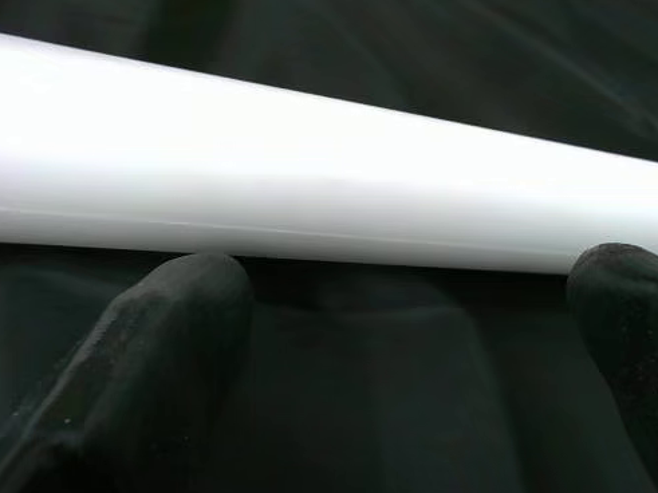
Tell me whether the leg at pixel (335, 177) is closer to the camera than point (295, 8). Write 1 for yes and 0 for no.
Answer: 1
Distance, point (249, 98) to point (428, 192) (cm)? Digits only.
Answer: 5.0
Estimate the distance that separates point (102, 247) and the leg at pixel (335, 177). Measure in cm. Digits only.
Answer: 5.8
Is point (249, 98) less than 6 centimetres away from where the picture was taken? Write 1 for yes and 0 for no.
Answer: 0
